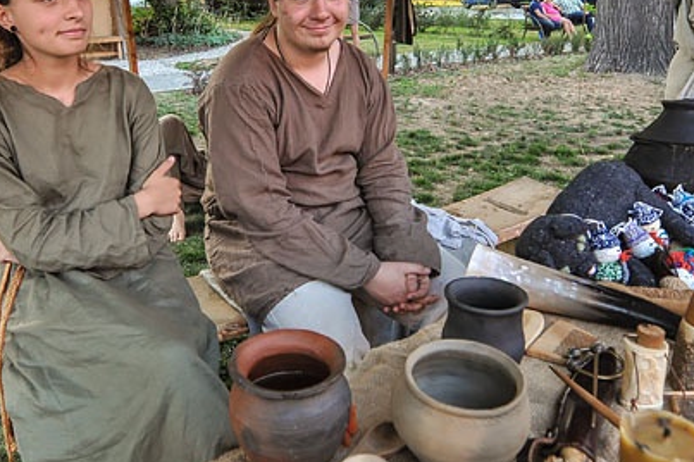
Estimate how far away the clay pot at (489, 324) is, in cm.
137.7
